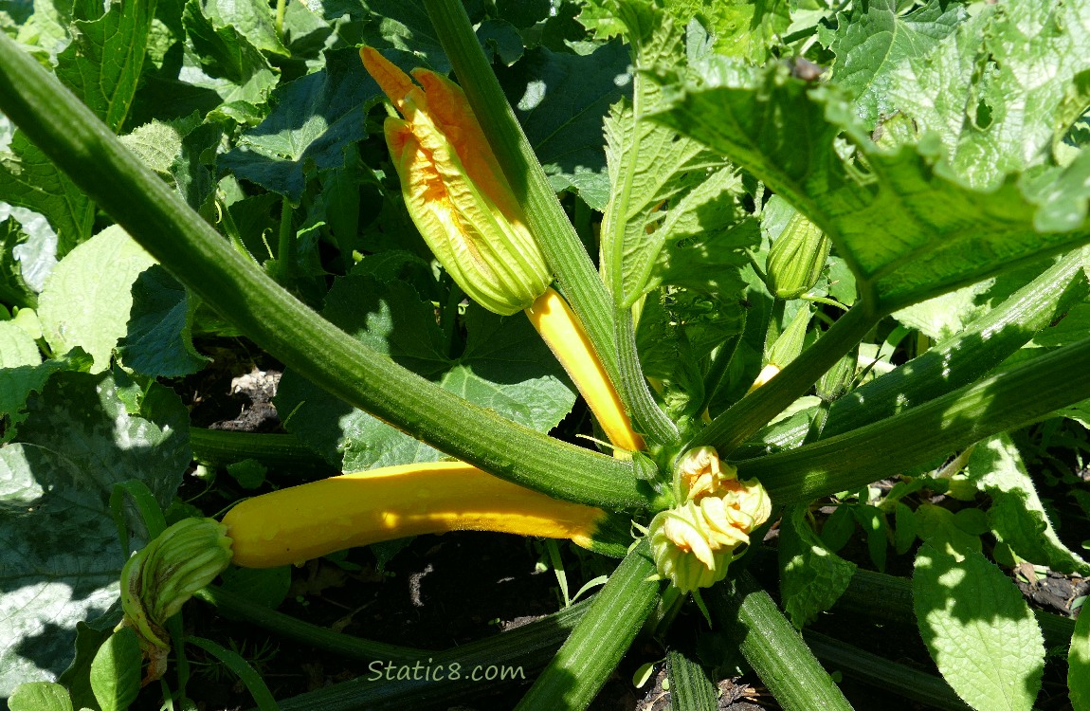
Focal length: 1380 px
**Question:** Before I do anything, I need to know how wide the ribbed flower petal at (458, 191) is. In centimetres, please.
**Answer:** 4.3 cm.

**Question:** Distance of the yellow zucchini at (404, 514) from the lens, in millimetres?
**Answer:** 586 mm.

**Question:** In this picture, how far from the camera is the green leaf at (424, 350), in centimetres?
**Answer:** 63.9 cm.

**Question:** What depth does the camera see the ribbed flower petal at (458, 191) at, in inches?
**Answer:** 23.1 in.

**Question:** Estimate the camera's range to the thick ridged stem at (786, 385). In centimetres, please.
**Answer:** 51.7 cm.

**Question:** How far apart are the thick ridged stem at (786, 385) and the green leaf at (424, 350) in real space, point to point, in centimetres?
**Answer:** 19.0 cm.

